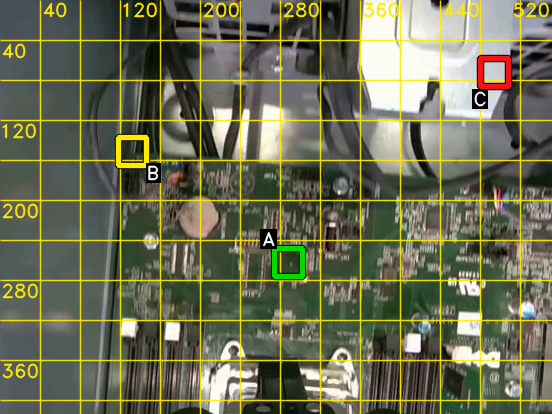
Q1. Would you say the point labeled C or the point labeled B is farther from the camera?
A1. The point labeled B

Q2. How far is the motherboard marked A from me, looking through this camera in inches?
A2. 8.0 inches

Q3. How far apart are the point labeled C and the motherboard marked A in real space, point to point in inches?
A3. 4.8 inches

